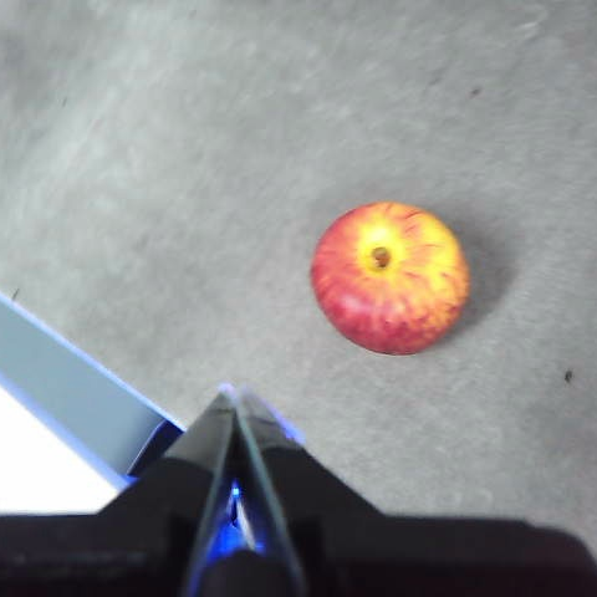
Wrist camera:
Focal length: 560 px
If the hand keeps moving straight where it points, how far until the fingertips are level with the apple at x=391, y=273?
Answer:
12.3 centimeters in the pointing direction.
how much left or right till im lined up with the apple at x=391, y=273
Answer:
Around 7.0 centimeters to the right.
